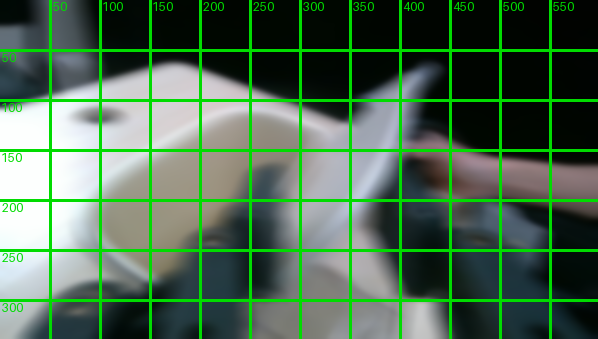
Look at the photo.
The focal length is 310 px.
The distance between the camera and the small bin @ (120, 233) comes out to 15cm.
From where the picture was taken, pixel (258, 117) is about 23cm away.
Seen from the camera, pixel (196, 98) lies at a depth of 53cm.
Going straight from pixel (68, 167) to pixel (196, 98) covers 24cm.
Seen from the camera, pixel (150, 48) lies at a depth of 119cm.
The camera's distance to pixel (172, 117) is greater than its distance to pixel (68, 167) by 13cm.
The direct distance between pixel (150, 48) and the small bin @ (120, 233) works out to 127cm.
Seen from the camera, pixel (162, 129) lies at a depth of 43cm.
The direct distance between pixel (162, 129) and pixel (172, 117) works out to 4cm.
